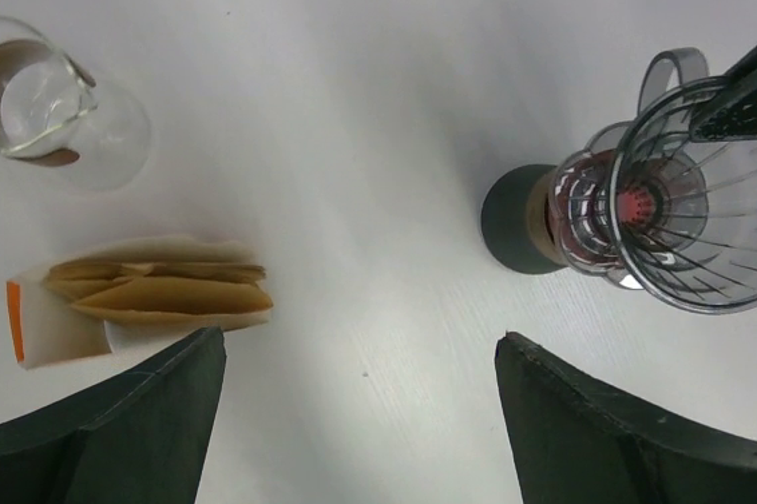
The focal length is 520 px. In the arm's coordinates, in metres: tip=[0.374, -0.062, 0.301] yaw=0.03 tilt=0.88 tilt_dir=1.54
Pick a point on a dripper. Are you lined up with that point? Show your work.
Dripper: at (694, 211)
Where the gripper would land if lowered straight down: (337, 303)
Offset right in the picture: about 0.190 m
Offset up in the picture: about 0.054 m
Picture right, in the arm's axes = (cos(yaw), sin(yaw)) = (cos(0.03), sin(0.03)) = (1.000, 0.030)
Picture up, in the arm's axes = (-sin(yaw), cos(yaw)) = (-0.030, 1.000)
Move = offset right * picture right + offset up * picture up = 0.190 * (1.000, 0.030) + 0.054 * (-0.030, 1.000) = (0.188, 0.060) m
Goal = tip + move = (0.374, -0.062) + (0.188, 0.060) = (0.562, -0.002) m
Distance to move = sqrt(0.188^2 + 0.060^2) = 0.197 m
Lined up (within 0.02 m)? 0.197 >= 0.02, so no
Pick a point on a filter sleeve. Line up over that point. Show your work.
Filter sleeve: at (159, 292)
Where the gripper would land if lowered straight down: (337, 303)
Offset right in the picture: about -0.114 m
Offset up in the picture: about 0.012 m
Picture right, in the arm's axes = (cos(yaw), sin(yaw)) = (cos(0.03), sin(0.03)) = (1.000, 0.030)
Picture up, in the arm's axes = (-sin(yaw), cos(yaw)) = (-0.030, 1.000)
Move = offset right * picture right + offset up * picture up = -0.114 * (1.000, 0.030) + 0.012 * (-0.030, 1.000) = (-0.114, 0.009) m
Goal = tip + move = (0.374, -0.062) + (-0.114, 0.009) = (0.260, -0.053) m
Distance to move = sqrt((-0.114)^2 + 0.009^2) = 0.114 m
Lined up already (within 0.02 m)? 0.114 >= 0.02, so no
